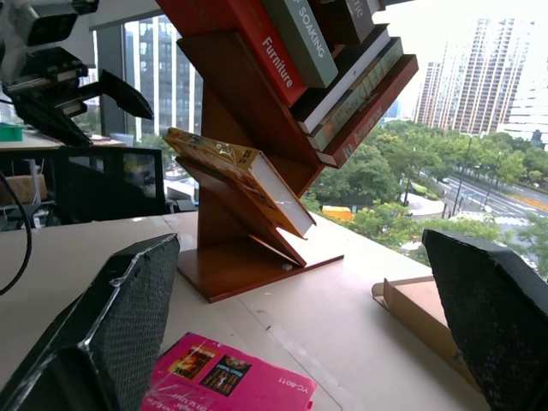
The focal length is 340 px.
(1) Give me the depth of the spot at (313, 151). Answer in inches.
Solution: 20 in
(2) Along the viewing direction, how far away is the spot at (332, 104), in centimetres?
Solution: 47 cm
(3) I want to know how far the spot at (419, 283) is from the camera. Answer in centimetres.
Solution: 49 cm
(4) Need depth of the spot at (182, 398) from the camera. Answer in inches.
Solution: 12 in
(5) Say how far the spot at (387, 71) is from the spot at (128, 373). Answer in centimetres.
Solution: 52 cm
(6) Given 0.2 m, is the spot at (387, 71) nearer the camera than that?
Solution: no
